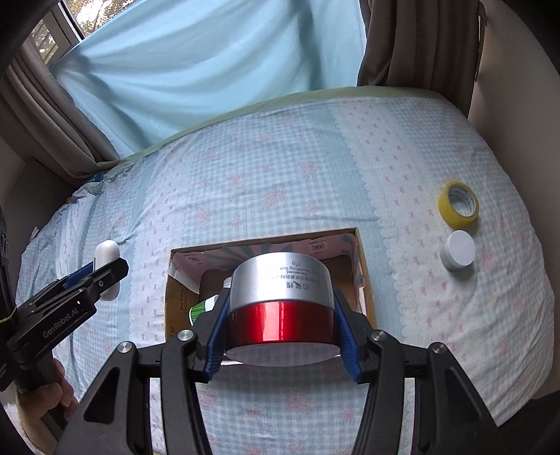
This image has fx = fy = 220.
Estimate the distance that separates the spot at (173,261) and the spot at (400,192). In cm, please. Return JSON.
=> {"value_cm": 46.0}
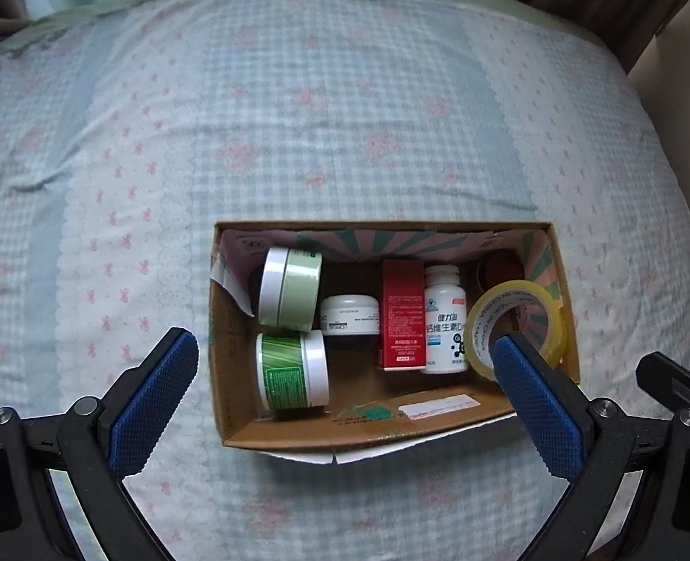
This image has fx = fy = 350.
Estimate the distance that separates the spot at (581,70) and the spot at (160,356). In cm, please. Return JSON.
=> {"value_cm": 78.6}
